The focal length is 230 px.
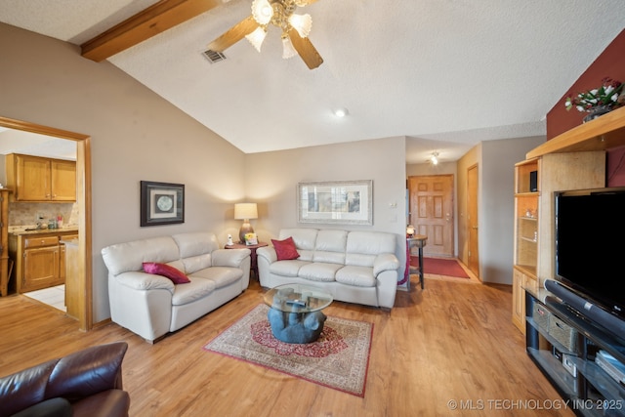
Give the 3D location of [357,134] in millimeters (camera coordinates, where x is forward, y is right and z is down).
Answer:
(3637, 724, -1184)

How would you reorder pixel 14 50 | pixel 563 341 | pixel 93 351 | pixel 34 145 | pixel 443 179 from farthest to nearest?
1. pixel 443 179
2. pixel 34 145
3. pixel 14 50
4. pixel 563 341
5. pixel 93 351

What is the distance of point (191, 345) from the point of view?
2.19 metres

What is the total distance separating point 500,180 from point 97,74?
18.3ft

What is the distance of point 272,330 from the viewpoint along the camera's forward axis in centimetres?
227

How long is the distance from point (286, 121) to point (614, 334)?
3660mm

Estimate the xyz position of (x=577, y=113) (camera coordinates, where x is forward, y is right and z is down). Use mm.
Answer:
(2264, 2632, -940)

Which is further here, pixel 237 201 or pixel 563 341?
pixel 237 201

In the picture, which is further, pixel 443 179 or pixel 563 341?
pixel 443 179

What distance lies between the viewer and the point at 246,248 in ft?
12.5

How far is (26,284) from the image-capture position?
331 cm

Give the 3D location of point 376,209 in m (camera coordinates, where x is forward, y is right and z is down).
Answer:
(3.71, 1.04, 0.02)

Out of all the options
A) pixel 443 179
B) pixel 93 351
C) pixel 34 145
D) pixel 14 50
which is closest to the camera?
pixel 93 351

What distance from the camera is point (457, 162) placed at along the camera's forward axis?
17.7ft

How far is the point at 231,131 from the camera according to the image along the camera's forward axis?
3855 millimetres

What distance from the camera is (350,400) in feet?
5.15

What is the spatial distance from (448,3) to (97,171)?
3683mm

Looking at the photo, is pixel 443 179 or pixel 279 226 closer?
pixel 279 226

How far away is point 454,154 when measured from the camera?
4793mm

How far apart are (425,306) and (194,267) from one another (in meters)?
3.13

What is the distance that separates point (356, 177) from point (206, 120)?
2.59 metres

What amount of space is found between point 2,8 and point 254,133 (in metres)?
2.55

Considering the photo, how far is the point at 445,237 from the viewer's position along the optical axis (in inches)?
218
